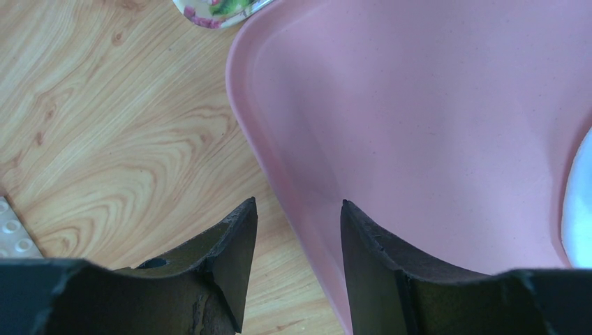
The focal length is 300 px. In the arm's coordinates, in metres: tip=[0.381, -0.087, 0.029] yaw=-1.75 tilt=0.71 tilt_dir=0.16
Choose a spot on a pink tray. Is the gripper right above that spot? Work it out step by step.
Pink tray: pixel (412, 102)
Going straight down, the gripper lands at: (305, 197)
Gap right in the picture ≈ 0.050 m
Gap up in the picture ≈ 0.050 m
Picture right, in the arm's axes = (cos(yaw), sin(yaw)) = (cos(-1.75), sin(-1.75)) = (-0.178, -0.984)
Picture up, in the arm's axes = (-sin(yaw), cos(yaw)) = (0.984, -0.178)
Move = gap right × picture right + gap up × picture up = 0.050 × (-0.178, -0.984) + 0.050 × (0.984, -0.178) = (0.040, -0.058) m
Target = tip + move = (0.381, -0.087) + (0.040, -0.058) = (0.421, -0.145) m
Distance to move = √(0.040² + (-0.058)²) = 0.070 m
Lined up (within 0.02 m)? 0.070 ≥ 0.02, so no
